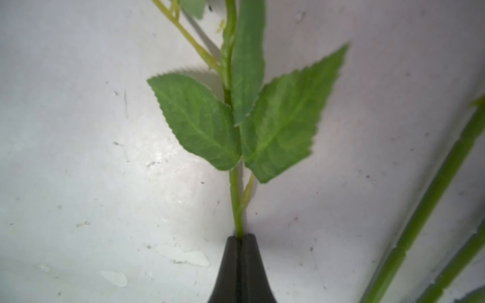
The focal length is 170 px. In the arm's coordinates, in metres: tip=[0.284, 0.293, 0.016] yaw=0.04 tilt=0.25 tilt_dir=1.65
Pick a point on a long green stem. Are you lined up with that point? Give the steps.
Long green stem: pixel (384, 275)
Where the gripper would land: (240, 240)
Gap right in the image ≈ 0.085 m
Gap up in the image ≈ -0.020 m
Image right, in the arm's axes = (cos(yaw), sin(yaw)) = (cos(0.04), sin(0.04)) = (0.999, 0.040)
Image up, in the arm's axes = (-sin(yaw), cos(yaw)) = (-0.040, 0.999)
Move = gap right × image right + gap up × image up = 0.085 × (0.999, 0.040) + (-0.020) × (-0.040, 0.999) = (0.086, -0.017) m
Goal = tip + move = (0.284, 0.293) + (0.086, -0.017) = (0.370, 0.276) m
Length of the move = √(0.086² + (-0.017)²) = 0.088 m
Lined up (within 0.02 m)? 0.088 ≥ 0.02, so no
